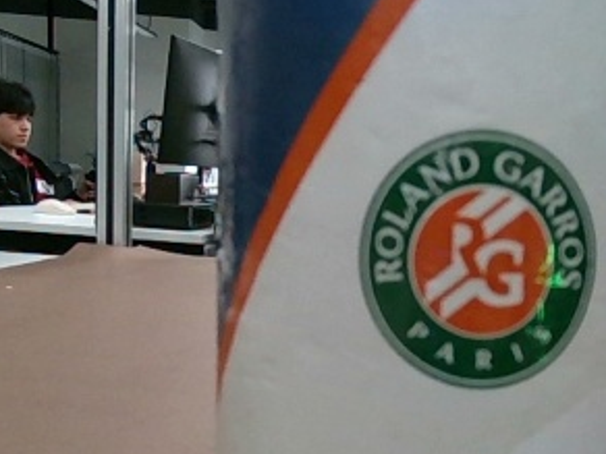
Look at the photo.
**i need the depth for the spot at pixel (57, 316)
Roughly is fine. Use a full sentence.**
Seen from the camera, the spot at pixel (57, 316) lies at a depth of 726 millimetres.

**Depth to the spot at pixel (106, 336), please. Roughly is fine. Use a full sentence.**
The image puts the spot at pixel (106, 336) at a depth of 652 millimetres.

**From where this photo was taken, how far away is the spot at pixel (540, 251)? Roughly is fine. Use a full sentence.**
The depth of the spot at pixel (540, 251) is 102 millimetres.

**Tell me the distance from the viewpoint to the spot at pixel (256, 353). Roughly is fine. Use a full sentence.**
From the viewpoint of this photo, the spot at pixel (256, 353) is 115 millimetres away.

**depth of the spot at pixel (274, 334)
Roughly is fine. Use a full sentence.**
The spot at pixel (274, 334) sits 112 millimetres from the camera.

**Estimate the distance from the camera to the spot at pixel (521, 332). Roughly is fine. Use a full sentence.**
The spot at pixel (521, 332) has a depth from the camera of 102 millimetres.

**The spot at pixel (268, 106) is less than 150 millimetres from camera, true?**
yes

